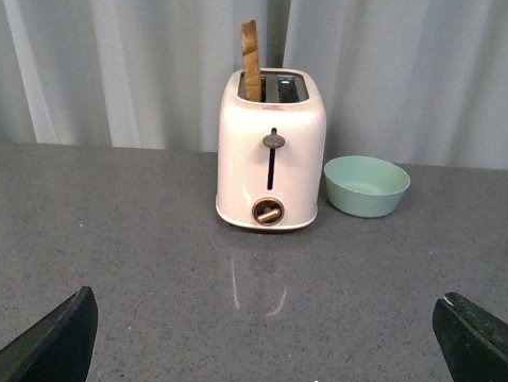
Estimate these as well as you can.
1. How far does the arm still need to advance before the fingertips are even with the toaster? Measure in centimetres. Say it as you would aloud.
thirty-six centimetres
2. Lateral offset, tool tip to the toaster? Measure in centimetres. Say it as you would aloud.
four centimetres right
